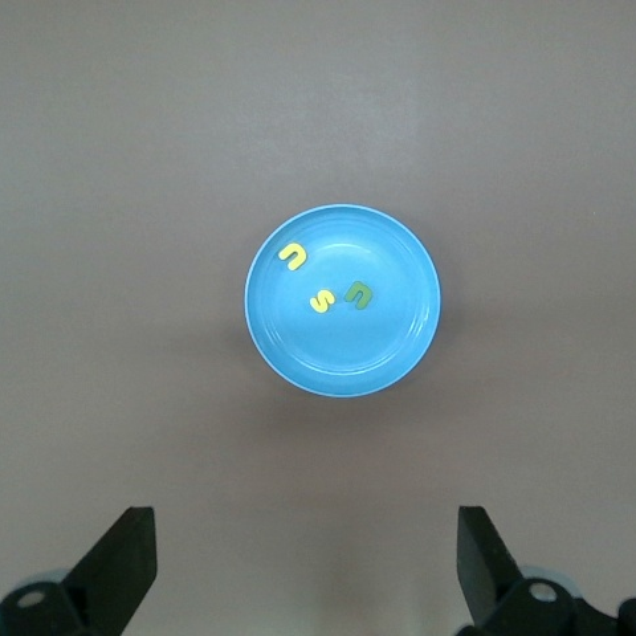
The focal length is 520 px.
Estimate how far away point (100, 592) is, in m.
0.116
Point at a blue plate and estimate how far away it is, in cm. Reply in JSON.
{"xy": [350, 366], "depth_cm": 54.7}
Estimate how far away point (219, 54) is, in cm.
49.2
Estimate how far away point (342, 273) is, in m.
0.531
